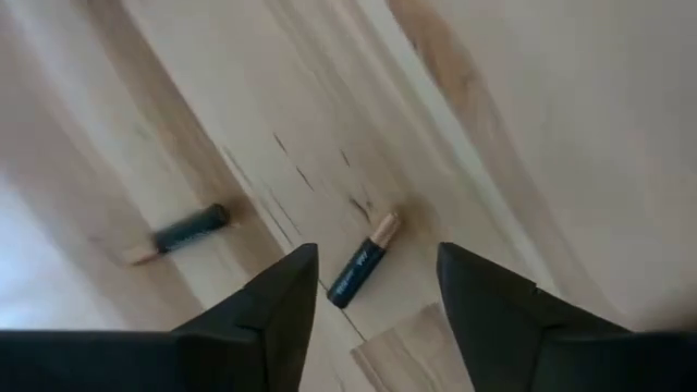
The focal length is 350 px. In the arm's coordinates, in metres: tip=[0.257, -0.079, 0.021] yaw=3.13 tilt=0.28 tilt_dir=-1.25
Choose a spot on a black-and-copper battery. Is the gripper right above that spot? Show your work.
Black-and-copper battery: pixel (368, 255)
Going straight down, the gripper lands at: (384, 235)
Error right in the picture ≈ -0.007 m
Error up in the picture ≈ -0.008 m
Picture right, in the arm's axes = (cos(yaw), sin(yaw)) = (cos(3.13), sin(3.13)) = (-1.000, 0.012)
Picture up, in the arm's axes = (-sin(yaw), cos(yaw)) = (-0.012, -1.000)
Move = error right × picture right + error up × picture up = -0.007 × (-1.000, 0.012) + (-0.008) × (-0.012, -1.000) = (0.007, 0.008) m
Goal = tip + move = (0.257, -0.079) + (0.007, 0.008) = (0.264, -0.071) m
Distance to move = √(0.007² + 0.008²) = 0.011 m
Lined up (within 0.02 m)? 0.011 < 0.02, so yes
